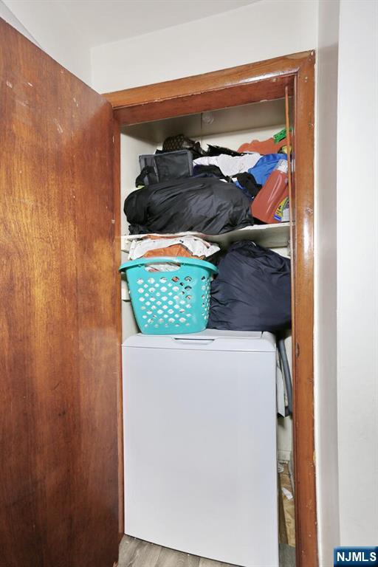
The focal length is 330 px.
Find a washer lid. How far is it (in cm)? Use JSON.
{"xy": [206, 340], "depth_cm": 147.9}
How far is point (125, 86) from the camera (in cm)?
150.5
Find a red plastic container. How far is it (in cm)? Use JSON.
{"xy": [272, 196], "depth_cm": 153.2}
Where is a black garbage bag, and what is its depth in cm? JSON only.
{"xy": [188, 207], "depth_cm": 150.5}
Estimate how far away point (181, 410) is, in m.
1.466
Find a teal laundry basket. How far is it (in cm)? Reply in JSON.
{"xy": [170, 294], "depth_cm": 150.4}
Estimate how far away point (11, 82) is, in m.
1.030
